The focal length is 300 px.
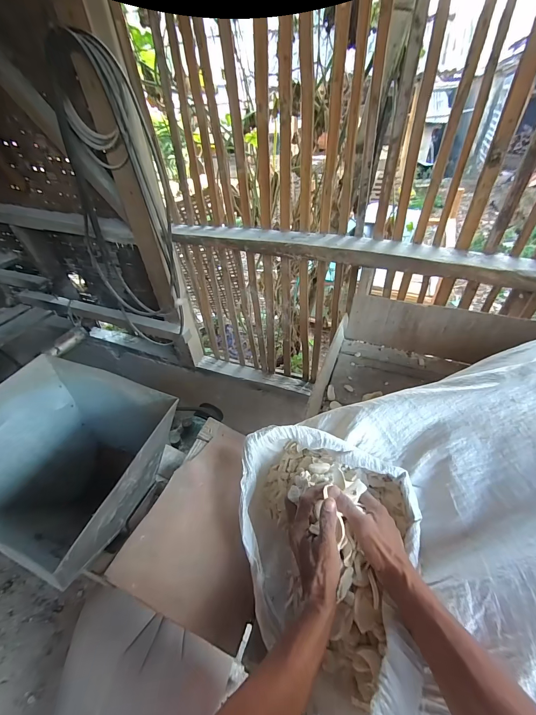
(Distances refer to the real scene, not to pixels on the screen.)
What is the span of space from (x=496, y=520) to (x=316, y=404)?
37.8cm

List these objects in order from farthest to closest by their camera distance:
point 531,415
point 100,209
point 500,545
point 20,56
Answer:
point 100,209 > point 20,56 > point 531,415 > point 500,545

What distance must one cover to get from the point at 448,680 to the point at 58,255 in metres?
1.72

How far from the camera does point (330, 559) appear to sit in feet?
1.27

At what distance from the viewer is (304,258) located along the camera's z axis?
87.3 centimetres

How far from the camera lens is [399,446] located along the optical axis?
1.788 ft

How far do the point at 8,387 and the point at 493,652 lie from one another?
72.8cm

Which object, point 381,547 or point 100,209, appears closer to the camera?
point 381,547

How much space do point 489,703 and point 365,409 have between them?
0.36 meters

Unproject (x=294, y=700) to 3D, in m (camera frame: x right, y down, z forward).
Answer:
(0.029, 0.369, 0.324)

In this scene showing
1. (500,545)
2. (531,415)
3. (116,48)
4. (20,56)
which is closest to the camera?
(500,545)

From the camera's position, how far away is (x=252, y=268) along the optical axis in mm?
1035

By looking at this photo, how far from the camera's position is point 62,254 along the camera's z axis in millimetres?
1336

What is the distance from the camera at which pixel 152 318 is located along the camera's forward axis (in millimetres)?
1244

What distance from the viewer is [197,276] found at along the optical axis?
3.838 feet

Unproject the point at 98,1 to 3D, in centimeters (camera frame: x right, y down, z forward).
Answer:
(-38.4, -80.7, 68.2)

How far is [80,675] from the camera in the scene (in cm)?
71.4

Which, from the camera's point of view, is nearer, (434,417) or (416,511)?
(416,511)

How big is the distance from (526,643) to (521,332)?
2.218 feet

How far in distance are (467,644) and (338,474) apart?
22.0 cm

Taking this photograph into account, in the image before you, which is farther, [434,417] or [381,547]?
[434,417]

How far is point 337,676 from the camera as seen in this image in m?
0.39

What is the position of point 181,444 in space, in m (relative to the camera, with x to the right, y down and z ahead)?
(-0.210, 0.210, 0.725)
